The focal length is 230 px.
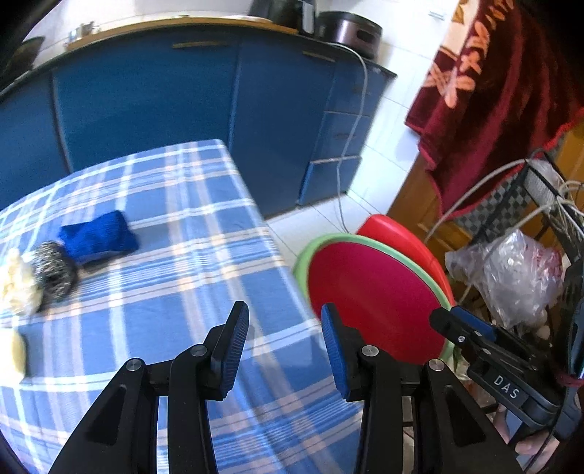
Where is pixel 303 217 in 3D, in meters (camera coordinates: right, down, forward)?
(0.083, -0.159, 1.117)

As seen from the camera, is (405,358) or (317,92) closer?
(405,358)

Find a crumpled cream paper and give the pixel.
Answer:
(15,284)

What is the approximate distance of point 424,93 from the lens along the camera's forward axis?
23.47 inches

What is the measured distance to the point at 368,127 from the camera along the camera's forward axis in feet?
3.228

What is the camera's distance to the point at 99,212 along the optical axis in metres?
0.200

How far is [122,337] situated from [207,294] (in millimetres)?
82

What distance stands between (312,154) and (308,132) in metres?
0.124

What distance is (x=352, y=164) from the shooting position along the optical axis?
112.2 centimetres

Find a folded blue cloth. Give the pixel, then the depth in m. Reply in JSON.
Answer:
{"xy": [99, 237], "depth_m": 0.145}

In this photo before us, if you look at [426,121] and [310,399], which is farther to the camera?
[426,121]

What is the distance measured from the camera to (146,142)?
44.2 cm

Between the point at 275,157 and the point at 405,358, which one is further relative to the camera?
the point at 275,157

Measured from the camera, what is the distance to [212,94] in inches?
18.22

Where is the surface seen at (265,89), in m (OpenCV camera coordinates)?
(-0.063, -0.473, 0.542)

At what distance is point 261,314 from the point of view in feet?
0.556

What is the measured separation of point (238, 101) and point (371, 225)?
48.8cm

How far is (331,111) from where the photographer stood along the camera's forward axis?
0.764 meters

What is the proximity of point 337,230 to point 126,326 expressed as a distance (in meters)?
1.056

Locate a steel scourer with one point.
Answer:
(53, 266)

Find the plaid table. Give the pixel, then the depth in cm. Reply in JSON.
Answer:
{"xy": [164, 292], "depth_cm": 16.4}
